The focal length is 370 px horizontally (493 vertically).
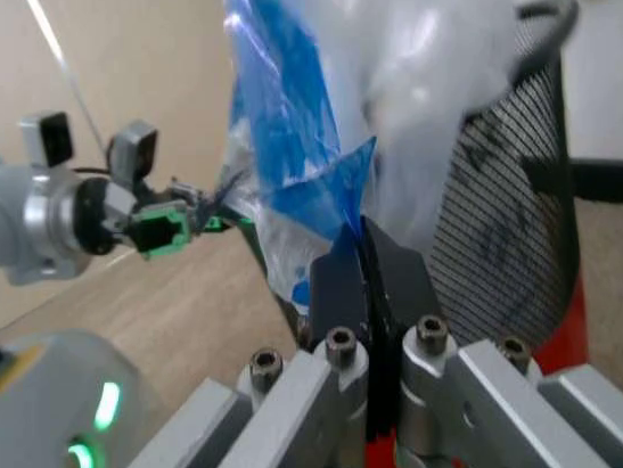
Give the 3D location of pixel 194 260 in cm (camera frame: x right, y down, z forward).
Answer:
(-45.1, 7.5, 143.2)

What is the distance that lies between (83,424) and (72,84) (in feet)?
7.660

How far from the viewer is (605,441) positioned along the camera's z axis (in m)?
0.063

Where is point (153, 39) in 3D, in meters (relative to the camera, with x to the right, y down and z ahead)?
(-0.894, -0.825, 2.103)

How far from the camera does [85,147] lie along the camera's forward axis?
2.211 metres

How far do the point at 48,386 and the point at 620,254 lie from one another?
1.892ft

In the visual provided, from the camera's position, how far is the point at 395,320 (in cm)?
9.4

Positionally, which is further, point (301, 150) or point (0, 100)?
point (0, 100)

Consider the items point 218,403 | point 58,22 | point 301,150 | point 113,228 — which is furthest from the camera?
point 58,22

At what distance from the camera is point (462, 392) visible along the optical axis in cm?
7.6

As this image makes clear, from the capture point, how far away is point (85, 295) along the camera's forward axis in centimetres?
196.4

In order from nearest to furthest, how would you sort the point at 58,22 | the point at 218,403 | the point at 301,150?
the point at 218,403 < the point at 301,150 < the point at 58,22

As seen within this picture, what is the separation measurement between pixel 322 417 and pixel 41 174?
452mm

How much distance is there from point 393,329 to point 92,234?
41.6cm

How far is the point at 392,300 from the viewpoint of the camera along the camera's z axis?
101 millimetres

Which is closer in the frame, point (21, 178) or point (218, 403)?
point (218, 403)

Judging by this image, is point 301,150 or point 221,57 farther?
point 221,57

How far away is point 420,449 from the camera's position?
0.299ft

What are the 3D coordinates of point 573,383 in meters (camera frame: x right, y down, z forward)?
(0.052, 0.022, 0.071)

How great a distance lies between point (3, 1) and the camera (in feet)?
6.472

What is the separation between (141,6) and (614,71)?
7.305ft

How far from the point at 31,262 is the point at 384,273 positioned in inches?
19.03

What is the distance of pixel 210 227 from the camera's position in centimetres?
40.9
